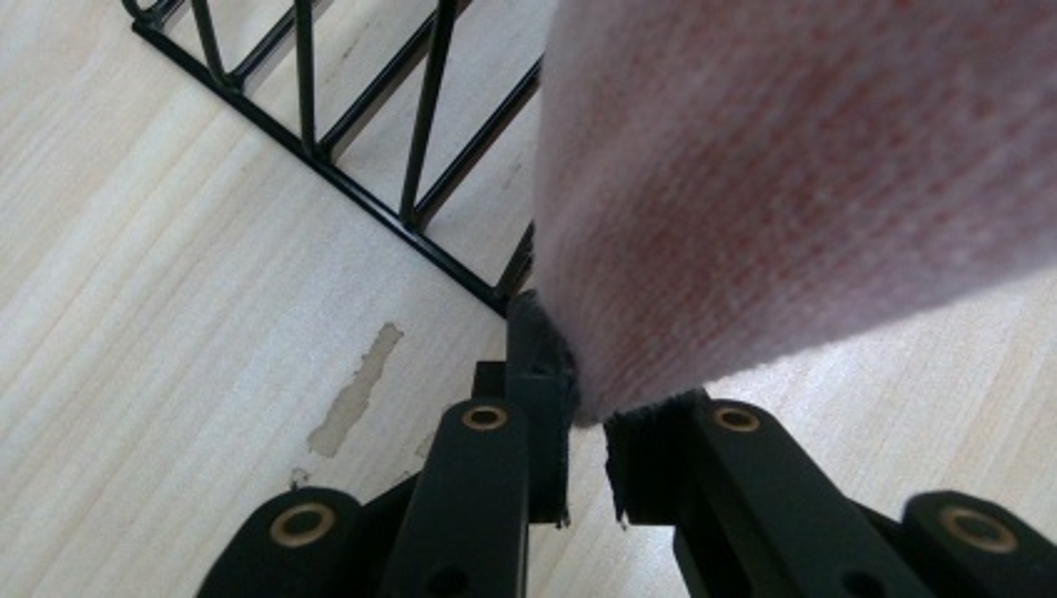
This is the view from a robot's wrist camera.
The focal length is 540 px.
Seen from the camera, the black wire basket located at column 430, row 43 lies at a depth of 0.15 m.
